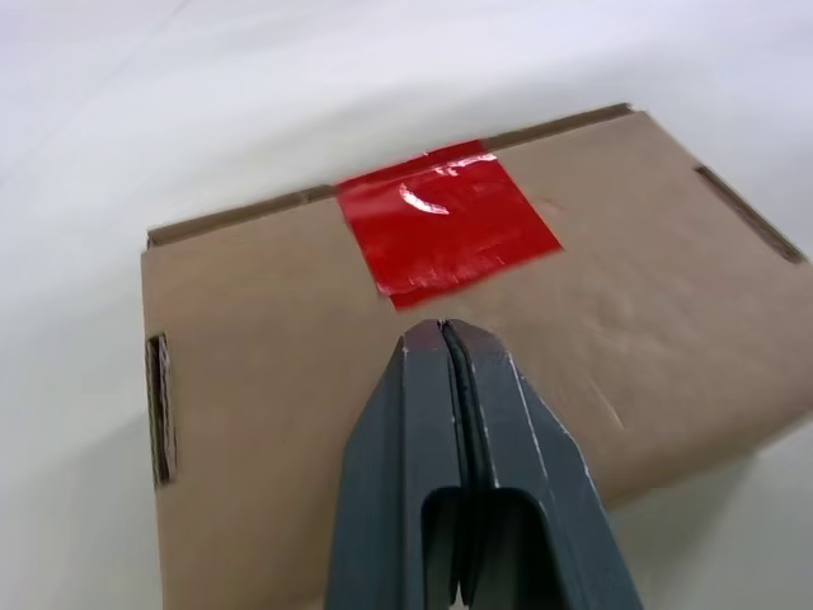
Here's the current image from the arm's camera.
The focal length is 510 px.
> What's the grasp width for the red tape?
4 cm
